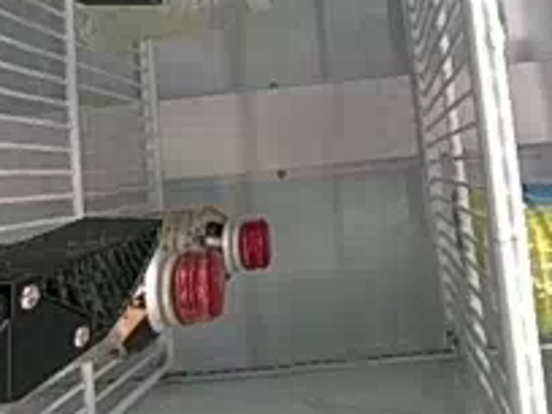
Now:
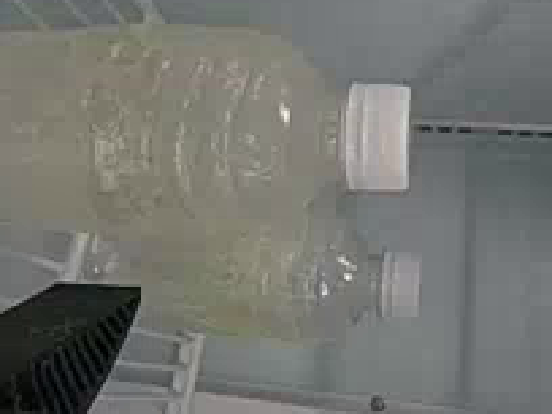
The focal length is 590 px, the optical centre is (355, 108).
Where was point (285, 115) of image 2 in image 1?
out of view
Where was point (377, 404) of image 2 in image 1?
[273, 84]
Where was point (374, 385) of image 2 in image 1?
[267, 68]
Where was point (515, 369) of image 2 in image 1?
[353, 49]
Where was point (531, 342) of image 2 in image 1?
[362, 31]
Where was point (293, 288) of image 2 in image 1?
[197, 2]
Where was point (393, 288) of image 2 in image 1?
out of view
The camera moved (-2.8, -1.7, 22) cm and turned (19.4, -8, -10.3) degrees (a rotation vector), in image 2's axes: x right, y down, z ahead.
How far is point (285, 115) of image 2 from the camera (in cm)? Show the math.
Same point in image 1: out of view, so can't triangulate
Depth by eye ~ 15.2 cm
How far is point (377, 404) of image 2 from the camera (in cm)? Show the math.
Same point in image 1: (273, 84)
Lens distortion: small
Without the rotation = (273, 84) rotated by (-19.4, 8, 10.3) degrees = (342, 280)
Disparity in y = 280 - 404 = -124 px
Pixels from centre = 280 - 108 = 172 px
Depth = (focal length * move down - pixels from centre * move ahead) / disparity = (590 * (-1.7) - 172 * 22) / (-124) = (-1003 - 3784) / (-124) = -4787 / (-124) = 38.6 cm
